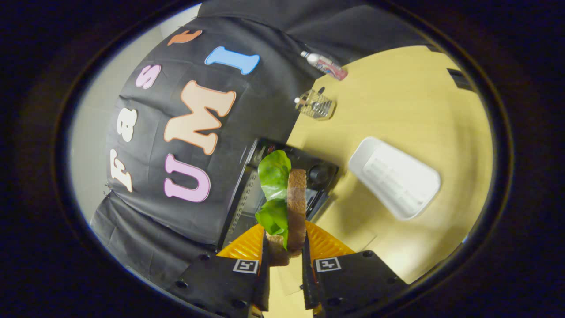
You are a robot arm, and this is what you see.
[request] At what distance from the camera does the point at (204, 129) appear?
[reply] 59.1 cm
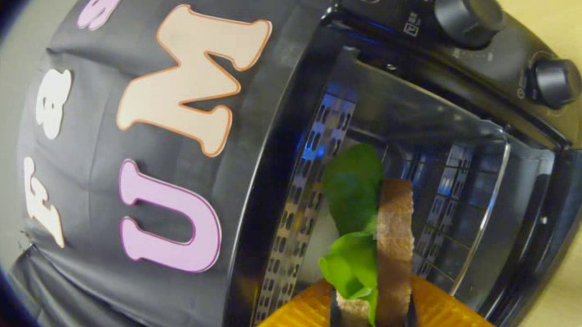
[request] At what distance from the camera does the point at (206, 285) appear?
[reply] 63.0 cm
